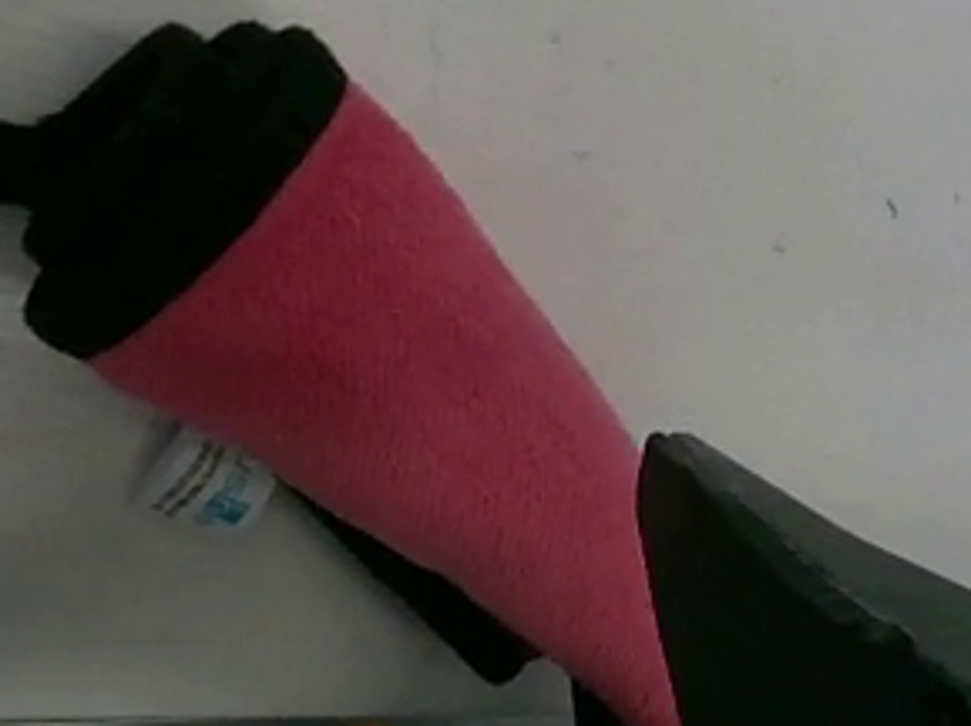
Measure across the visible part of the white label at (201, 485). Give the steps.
Physical span: about 2.2 cm
Edges: (154, 462), (260, 514)
Span in pixels = sqrt((260 - 154)^2 + (514 - 462)^2) = 118 px
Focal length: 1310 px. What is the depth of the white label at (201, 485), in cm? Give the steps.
Depth = focal length * physical span / span in pixels = 1310 * 2.2 / 118 = 24.4 cm
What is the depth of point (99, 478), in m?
0.232
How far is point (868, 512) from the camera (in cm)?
31.6
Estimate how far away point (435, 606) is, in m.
0.256
